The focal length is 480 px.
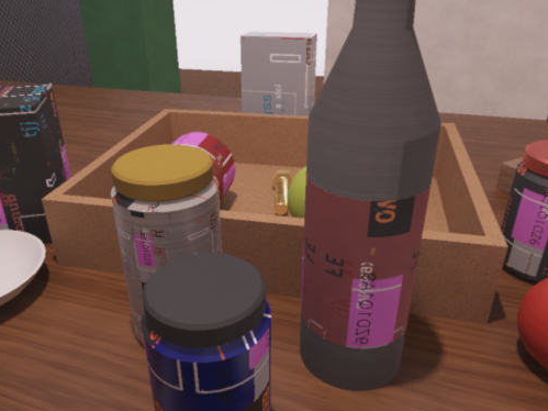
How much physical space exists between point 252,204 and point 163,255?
27.0cm

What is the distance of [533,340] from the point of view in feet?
1.123

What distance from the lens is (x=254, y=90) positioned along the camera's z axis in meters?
0.683

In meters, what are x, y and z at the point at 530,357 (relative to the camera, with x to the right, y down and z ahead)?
(0.193, 0.114, 0.372)

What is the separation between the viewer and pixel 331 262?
29.8cm

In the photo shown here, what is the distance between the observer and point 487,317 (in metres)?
0.400

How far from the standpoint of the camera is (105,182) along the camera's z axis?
52.3 centimetres

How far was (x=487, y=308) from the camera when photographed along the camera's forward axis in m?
0.397

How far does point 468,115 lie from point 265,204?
1.700 feet

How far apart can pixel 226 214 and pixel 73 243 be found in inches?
6.41

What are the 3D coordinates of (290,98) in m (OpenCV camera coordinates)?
(0.023, -0.151, 0.674)

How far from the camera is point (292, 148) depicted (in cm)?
67.3

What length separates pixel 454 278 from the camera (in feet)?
1.279

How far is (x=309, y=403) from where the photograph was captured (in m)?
0.329

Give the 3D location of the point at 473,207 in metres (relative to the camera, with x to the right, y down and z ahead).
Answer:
(0.174, 0.001, 0.429)

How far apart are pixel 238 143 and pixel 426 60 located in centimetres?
110.9
